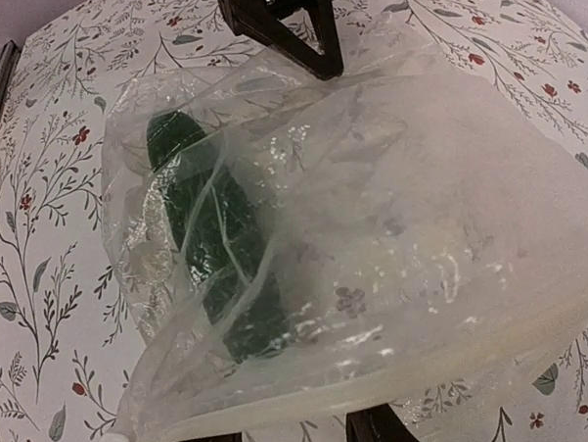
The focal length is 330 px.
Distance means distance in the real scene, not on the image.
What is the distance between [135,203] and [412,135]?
0.624 ft

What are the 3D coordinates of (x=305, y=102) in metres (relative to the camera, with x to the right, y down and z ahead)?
(0.009, -0.084, 0.227)

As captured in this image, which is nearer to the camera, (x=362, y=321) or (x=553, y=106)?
(x=362, y=321)

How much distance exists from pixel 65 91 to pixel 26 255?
0.18 metres

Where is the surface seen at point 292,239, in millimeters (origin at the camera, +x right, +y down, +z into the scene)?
(-1, 10, 186)

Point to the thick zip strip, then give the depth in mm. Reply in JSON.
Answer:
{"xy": [365, 389], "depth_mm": 78}

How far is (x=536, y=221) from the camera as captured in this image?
0.571 ft

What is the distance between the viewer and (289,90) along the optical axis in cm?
23.4

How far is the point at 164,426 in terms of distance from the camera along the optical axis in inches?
5.75

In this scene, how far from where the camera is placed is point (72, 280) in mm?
189

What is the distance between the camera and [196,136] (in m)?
0.20

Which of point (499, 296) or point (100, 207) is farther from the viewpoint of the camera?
point (100, 207)

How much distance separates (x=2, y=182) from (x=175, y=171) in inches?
8.51

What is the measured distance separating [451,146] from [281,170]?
11.4 cm

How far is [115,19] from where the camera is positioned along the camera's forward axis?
33.0 centimetres

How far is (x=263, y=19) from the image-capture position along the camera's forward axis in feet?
0.58

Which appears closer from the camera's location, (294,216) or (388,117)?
(294,216)

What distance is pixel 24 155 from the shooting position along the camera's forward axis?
0.811ft

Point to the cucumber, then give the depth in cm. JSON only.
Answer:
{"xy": [212, 236], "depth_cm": 18.0}
